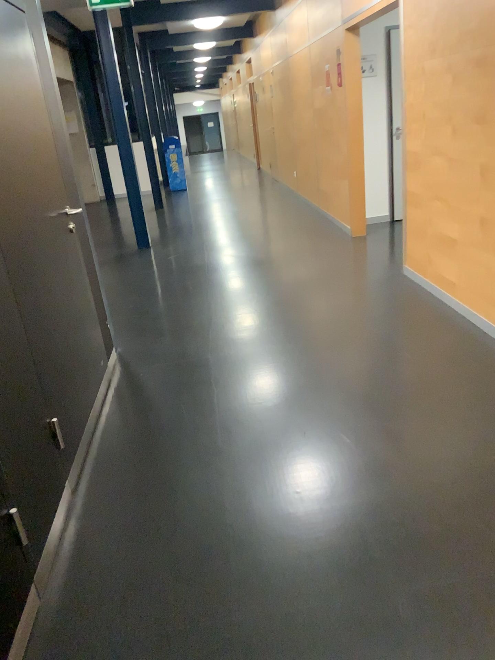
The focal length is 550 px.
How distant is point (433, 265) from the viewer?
3.94 m

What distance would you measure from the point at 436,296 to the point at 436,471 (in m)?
2.04

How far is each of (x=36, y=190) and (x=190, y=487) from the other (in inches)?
53.3

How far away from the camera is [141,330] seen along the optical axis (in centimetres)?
393

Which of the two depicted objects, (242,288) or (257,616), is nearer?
(257,616)

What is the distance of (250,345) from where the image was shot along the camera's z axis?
3471 millimetres

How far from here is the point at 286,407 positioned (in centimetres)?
272

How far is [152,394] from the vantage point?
3.00 metres

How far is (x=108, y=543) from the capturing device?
6.45 ft

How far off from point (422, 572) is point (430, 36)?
10.5ft

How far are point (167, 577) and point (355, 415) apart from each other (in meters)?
1.18

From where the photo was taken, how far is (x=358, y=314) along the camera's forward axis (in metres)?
3.78

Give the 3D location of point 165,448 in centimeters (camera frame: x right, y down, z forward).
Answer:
(-37, 57, 250)

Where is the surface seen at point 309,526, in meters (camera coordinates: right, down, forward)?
(0.22, 0.72, 1.93)

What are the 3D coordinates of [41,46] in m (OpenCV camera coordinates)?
(-1.00, -1.34, 2.66)

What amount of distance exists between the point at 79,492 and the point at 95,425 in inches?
20.3

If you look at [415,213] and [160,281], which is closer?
[415,213]

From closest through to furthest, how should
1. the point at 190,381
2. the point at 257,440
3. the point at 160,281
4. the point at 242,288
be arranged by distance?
1. the point at 257,440
2. the point at 190,381
3. the point at 242,288
4. the point at 160,281

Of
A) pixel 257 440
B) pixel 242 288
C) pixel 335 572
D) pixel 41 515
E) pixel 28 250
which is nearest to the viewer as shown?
pixel 335 572

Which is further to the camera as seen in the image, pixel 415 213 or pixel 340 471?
pixel 415 213

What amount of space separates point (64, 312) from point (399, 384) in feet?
5.53

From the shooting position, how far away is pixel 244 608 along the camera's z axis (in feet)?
5.40

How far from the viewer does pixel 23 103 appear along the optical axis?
2160mm
